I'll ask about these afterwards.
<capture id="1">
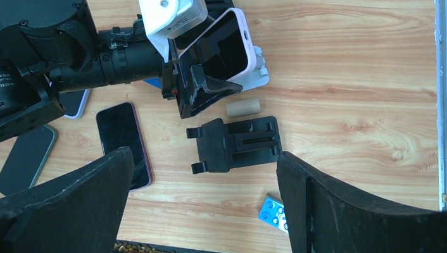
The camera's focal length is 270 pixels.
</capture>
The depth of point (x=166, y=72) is 0.268 m.
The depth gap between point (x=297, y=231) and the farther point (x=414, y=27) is 0.296 m.
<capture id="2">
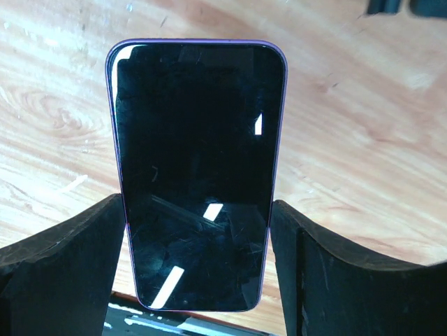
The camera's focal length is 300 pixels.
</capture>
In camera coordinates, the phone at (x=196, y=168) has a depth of 0.127 m.
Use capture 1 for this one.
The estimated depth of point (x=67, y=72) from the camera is 0.246 m.
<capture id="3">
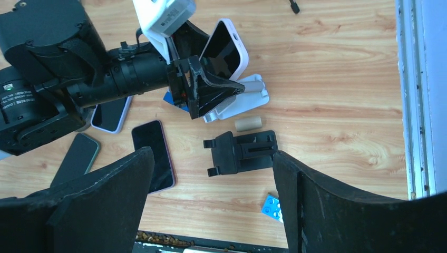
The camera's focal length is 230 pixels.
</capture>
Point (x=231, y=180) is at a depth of 0.441 m.
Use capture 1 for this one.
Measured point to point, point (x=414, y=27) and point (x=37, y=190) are 0.500 m apart.
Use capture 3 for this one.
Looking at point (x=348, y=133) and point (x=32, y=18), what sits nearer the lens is point (x=32, y=18).
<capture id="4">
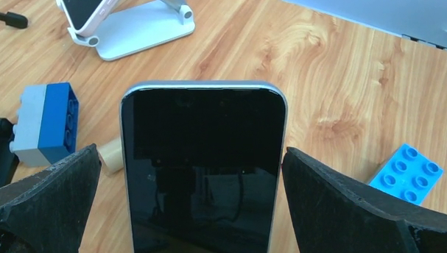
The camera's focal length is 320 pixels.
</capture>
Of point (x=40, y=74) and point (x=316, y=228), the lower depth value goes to point (x=316, y=228).
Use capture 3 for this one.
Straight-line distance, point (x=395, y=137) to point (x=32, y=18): 0.520 m.
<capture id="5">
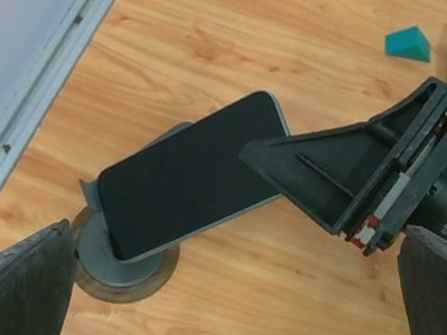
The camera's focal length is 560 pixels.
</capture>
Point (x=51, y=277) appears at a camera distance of 0.129 m.
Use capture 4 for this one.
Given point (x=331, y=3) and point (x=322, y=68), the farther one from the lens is point (x=331, y=3).
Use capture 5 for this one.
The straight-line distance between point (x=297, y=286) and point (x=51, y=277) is 0.369 m.
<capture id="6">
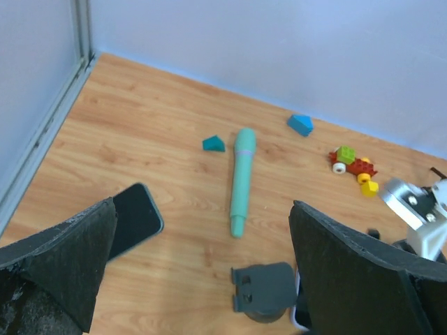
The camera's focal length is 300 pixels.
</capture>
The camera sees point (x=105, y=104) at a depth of 0.617 m.
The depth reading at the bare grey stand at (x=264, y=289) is 0.472 m.
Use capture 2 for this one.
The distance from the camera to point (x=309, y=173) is 0.240 m.
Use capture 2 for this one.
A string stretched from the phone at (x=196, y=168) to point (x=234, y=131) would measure 0.023 m.
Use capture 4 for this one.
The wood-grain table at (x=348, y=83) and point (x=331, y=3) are 0.178 m apart.
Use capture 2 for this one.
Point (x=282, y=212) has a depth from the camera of 0.123 m.
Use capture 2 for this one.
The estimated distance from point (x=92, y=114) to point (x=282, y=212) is 0.151 m.
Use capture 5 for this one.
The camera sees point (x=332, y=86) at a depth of 0.561 m.
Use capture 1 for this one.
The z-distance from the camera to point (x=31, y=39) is 0.187 m.
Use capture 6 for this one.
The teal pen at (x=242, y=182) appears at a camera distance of 0.583 m.
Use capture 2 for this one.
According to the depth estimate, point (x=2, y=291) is 0.059 m from the camera.
